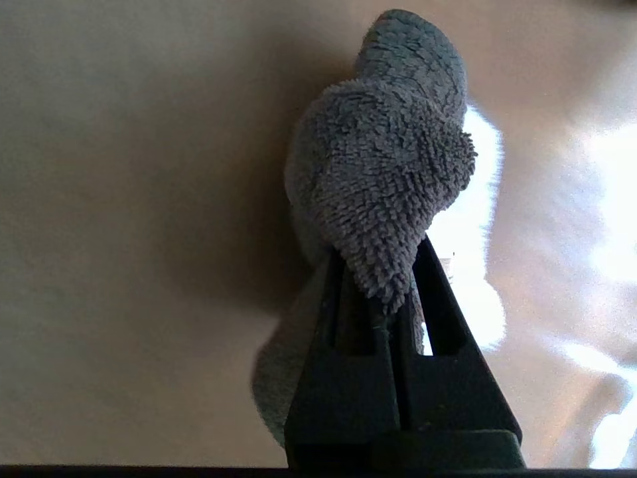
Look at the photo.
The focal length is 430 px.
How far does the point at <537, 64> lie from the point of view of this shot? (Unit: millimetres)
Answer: 272
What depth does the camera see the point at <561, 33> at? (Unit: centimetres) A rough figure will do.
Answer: 28
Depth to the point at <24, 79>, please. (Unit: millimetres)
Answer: 118
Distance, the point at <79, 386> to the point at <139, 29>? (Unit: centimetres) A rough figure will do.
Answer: 12
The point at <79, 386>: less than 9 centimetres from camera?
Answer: Nope.
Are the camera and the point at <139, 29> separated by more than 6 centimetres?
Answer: Yep.
